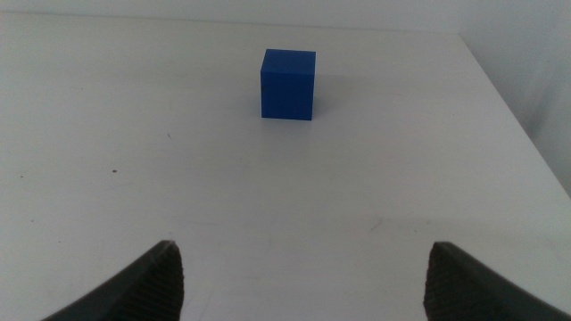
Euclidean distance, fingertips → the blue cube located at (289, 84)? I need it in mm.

About 285 mm.

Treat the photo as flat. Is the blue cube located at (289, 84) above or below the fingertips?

Above.

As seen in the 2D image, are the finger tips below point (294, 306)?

No.

